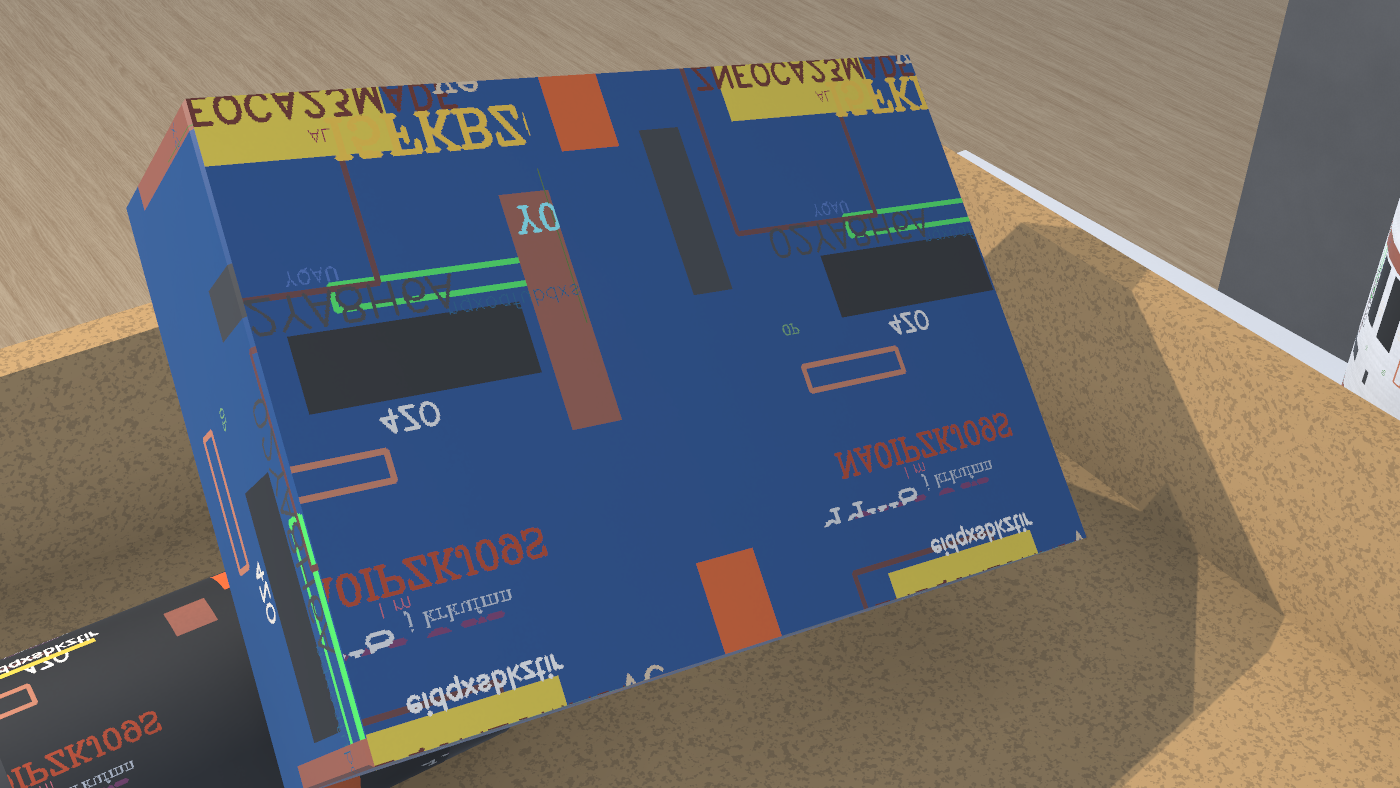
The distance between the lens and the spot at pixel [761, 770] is 42 cm.
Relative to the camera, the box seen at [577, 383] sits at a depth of 36 cm.
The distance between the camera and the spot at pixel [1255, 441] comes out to 46 cm.
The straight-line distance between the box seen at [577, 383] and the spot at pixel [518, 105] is 7 cm.
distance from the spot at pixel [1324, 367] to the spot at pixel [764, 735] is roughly 27 cm
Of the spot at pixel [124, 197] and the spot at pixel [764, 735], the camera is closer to the spot at pixel [764, 735].
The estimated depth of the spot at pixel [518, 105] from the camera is 38 cm.
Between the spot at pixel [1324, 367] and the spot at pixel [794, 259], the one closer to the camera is the spot at pixel [794, 259].
